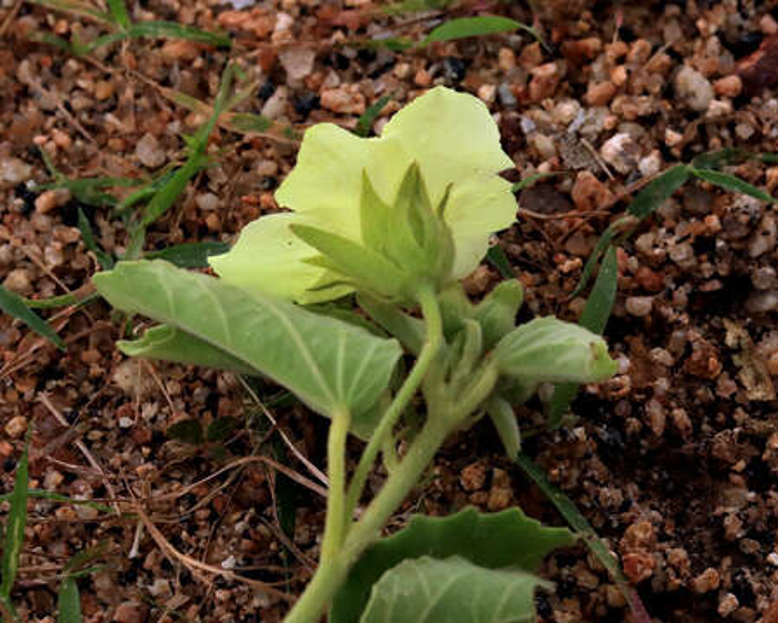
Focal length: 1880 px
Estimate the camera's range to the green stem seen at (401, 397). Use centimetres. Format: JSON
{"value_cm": 21.7}
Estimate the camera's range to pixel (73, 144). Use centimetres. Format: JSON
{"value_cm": 29.7}
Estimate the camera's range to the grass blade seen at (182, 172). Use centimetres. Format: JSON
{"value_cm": 27.9}
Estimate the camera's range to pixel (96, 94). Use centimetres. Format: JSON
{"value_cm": 30.2}
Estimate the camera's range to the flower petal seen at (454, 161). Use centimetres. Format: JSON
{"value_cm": 22.5}
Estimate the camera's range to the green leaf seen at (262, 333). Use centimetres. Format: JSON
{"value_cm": 21.5}
